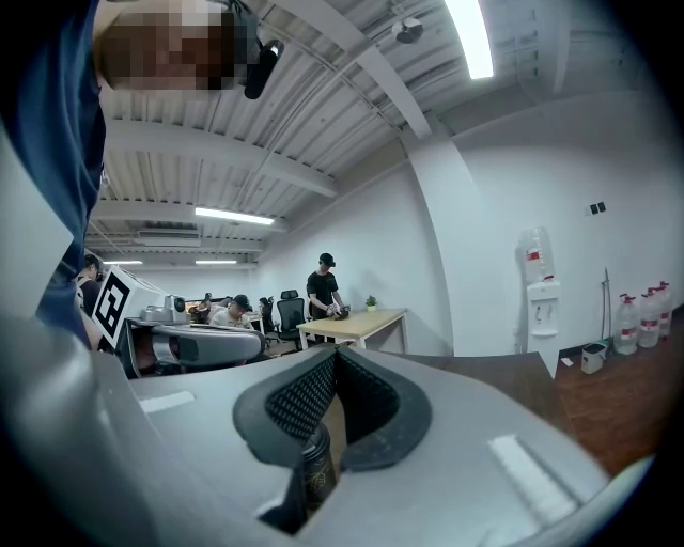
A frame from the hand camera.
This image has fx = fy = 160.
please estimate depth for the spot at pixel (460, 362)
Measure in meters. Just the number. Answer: 0.494
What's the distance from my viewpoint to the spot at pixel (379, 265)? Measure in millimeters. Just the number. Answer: 2083
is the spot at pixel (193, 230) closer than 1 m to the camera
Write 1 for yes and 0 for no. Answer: 0
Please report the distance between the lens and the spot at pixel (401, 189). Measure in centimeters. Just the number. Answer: 182.1
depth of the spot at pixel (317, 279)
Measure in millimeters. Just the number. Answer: 2111
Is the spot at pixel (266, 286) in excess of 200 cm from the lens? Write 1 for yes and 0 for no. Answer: 1
